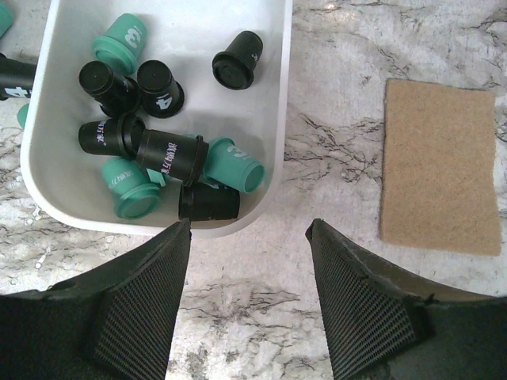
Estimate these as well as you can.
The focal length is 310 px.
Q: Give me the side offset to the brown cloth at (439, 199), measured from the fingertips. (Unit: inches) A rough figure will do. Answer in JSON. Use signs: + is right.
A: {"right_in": 6}
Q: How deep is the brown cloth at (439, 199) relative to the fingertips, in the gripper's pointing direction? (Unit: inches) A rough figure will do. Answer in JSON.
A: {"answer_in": 3}
